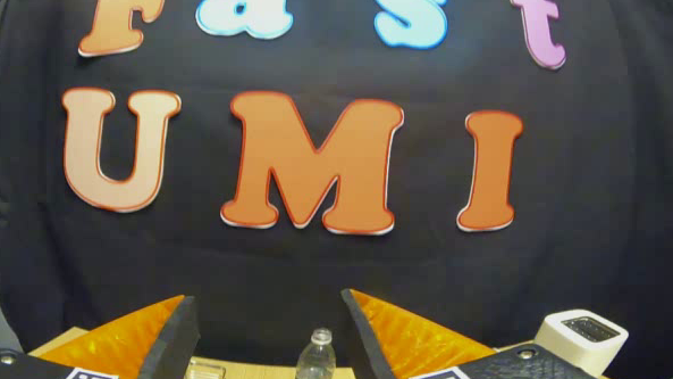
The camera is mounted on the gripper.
What's the camera's distance to the spot at pixel <555, 185>?
72.9 cm

How far does the spot at pixel <253, 241> lie from the point of view of this shot?
64.2 cm

Between the spot at pixel <8, 176> and the spot at pixel <550, 208>, what's closest to the camera?
the spot at pixel <8, 176>

camera to the spot at pixel <530, 190> longer than camera to the spot at pixel <152, 229>? True or false?
true

the depth at the spot at pixel <101, 184>?
60.1 cm

How distant is the spot at pixel <8, 176> from the spot at pixel <101, 184>?
25.0 cm

